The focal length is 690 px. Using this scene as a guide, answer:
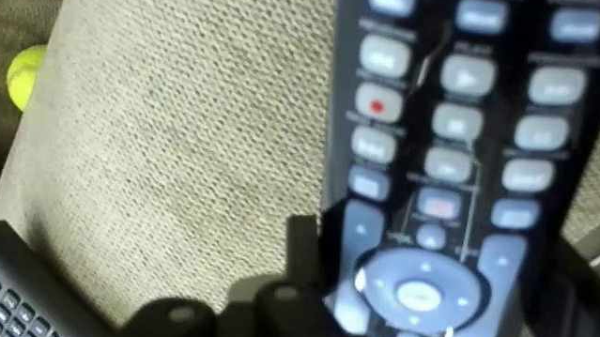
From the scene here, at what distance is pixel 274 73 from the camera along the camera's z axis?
0.824 ft

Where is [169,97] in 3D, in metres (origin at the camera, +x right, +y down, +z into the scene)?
(-0.052, -0.029, 0.274)

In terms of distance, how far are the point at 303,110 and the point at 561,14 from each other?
0.155m

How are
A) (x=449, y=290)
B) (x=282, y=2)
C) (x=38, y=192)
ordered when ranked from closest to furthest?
(x=449, y=290) → (x=282, y=2) → (x=38, y=192)

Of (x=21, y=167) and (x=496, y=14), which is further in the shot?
(x=21, y=167)

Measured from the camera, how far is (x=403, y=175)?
0.128 metres

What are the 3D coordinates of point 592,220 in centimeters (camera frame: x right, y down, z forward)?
(12.4, 2.2, 29.2)

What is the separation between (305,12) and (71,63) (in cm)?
13.9

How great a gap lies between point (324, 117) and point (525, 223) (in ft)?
0.422

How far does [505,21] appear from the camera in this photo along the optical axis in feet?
0.344

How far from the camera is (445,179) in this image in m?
0.126

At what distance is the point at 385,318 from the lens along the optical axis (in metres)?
0.155

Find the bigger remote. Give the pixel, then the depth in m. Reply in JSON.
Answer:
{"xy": [461, 95], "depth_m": 0.115}

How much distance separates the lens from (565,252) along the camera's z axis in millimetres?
142

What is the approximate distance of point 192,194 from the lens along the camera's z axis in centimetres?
28.7

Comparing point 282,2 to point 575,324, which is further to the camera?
point 282,2

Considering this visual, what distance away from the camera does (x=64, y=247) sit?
0.339 metres
